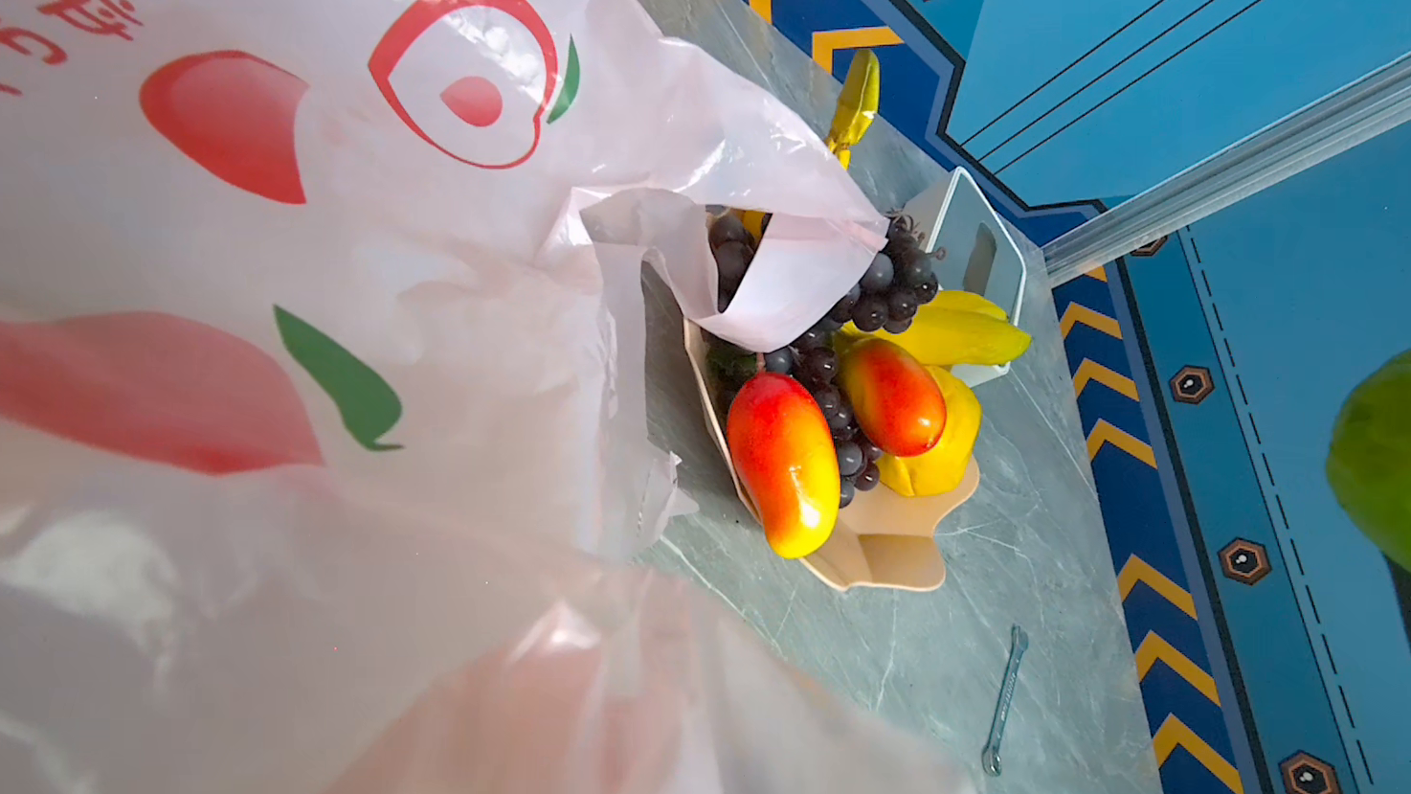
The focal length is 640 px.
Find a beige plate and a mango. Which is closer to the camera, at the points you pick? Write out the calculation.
Beige plate: pixel (878, 552), depth ≈ 39.8 cm
Mango: pixel (782, 448), depth ≈ 29.6 cm
Depths: 29.6 < 39.8
Closer to the camera: mango
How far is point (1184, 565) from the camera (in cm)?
73.3
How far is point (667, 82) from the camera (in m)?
0.233
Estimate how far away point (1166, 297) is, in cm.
82.0
